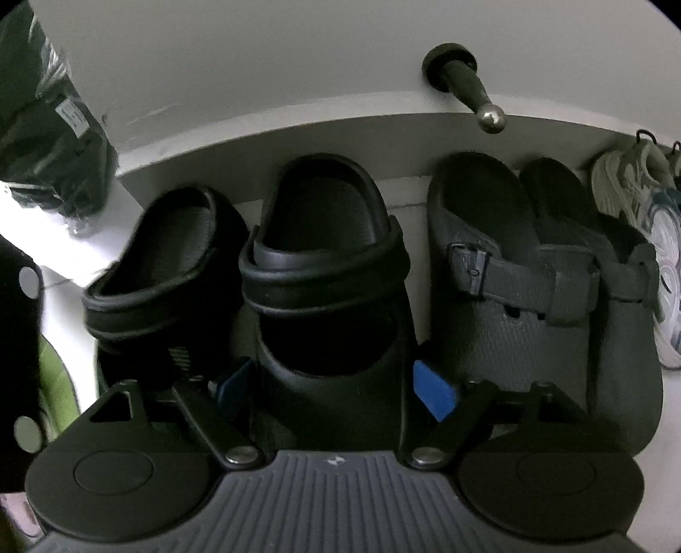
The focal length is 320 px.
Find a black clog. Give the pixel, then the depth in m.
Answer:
(327, 297), 0.134 m

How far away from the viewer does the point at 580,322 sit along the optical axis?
143mm

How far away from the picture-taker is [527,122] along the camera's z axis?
0.704ft

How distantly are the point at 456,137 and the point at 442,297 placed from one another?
14.4 centimetres

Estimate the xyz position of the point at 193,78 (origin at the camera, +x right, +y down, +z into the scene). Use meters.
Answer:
(-0.096, -0.137, 0.154)

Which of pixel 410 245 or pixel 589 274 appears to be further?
pixel 410 245

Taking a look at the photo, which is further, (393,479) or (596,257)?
(596,257)

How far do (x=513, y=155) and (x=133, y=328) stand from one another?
339 mm

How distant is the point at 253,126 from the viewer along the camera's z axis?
7.70 inches

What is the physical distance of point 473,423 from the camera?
6.7 centimetres

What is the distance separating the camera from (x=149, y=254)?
0.632 ft

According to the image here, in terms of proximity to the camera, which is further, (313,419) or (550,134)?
(550,134)

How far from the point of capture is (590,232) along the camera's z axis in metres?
0.17

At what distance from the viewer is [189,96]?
0.545ft

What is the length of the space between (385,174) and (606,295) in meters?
0.21

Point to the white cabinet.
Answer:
[255,85]

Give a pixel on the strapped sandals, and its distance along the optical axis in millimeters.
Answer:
[531,289], 148 millimeters

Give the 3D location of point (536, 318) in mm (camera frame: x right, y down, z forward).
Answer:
(109, 16, 151)

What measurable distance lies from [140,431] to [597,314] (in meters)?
0.24

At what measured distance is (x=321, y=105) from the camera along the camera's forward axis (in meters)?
0.20
